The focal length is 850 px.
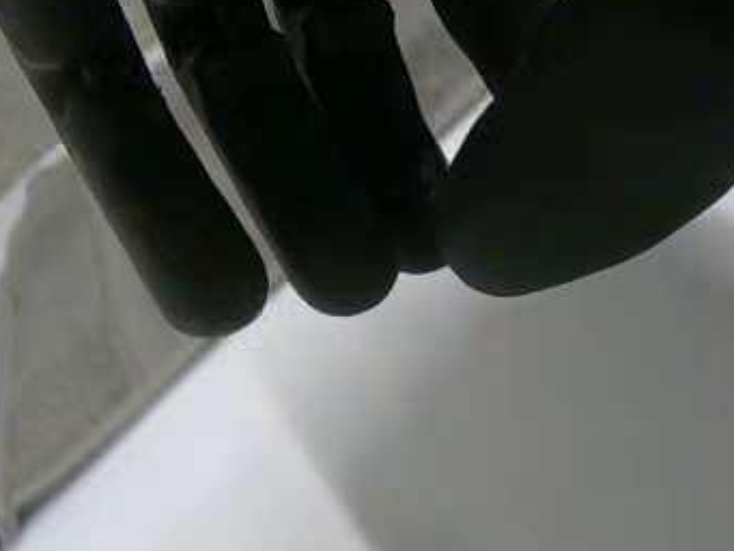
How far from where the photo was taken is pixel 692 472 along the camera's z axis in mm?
137

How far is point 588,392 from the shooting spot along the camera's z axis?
15.9cm

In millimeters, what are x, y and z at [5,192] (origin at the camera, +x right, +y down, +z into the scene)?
(-279, -64, 683)

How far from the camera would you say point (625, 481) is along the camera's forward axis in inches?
5.62

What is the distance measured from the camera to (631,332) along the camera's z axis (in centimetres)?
16.2

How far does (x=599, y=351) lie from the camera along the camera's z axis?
0.163m

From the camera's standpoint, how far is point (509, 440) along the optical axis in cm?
16.3

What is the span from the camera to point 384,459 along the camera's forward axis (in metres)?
0.180

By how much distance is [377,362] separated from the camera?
0.664 ft

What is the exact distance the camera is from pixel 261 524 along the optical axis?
0.625 feet
